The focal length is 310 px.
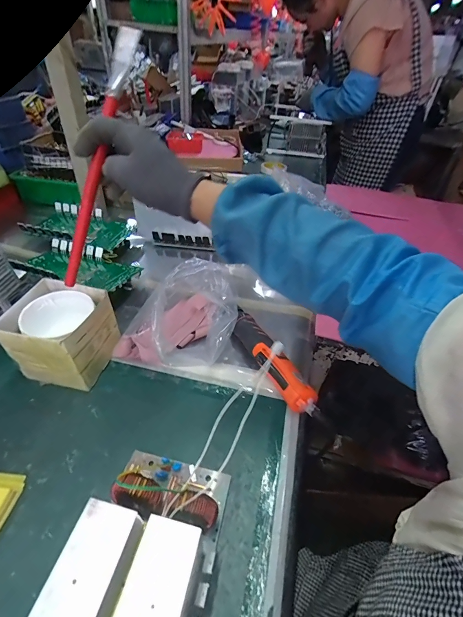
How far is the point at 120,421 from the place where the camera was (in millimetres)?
414

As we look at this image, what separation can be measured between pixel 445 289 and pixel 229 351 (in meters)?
0.370

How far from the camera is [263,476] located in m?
0.367

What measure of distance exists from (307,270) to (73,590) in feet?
1.058

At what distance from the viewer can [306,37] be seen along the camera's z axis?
133.3 centimetres

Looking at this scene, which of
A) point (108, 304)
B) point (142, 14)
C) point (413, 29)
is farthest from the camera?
point (142, 14)

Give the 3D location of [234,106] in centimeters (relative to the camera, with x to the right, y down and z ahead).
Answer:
(2.0, -119.0, 180.7)

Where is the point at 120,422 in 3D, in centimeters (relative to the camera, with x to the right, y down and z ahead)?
(-15.0, 15.4, 41.3)

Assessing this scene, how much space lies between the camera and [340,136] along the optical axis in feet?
4.318

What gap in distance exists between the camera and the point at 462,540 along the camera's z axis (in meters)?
0.215

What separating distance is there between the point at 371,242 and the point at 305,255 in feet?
0.201

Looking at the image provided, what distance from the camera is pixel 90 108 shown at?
1.257 meters

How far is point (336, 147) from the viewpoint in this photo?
1382 mm

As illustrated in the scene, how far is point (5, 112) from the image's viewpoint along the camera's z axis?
2.806ft

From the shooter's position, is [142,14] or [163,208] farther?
[142,14]

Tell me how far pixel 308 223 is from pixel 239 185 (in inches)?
3.05

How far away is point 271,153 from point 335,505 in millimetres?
1320

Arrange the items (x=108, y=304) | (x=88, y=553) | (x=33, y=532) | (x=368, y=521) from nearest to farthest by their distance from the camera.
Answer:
(x=88, y=553), (x=33, y=532), (x=108, y=304), (x=368, y=521)

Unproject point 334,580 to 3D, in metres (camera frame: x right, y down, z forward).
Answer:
(0.134, 0.355, 0.400)

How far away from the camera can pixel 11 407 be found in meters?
0.422

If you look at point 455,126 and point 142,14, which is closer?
point 142,14

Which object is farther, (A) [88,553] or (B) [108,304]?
(B) [108,304]

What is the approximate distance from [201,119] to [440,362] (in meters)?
1.602
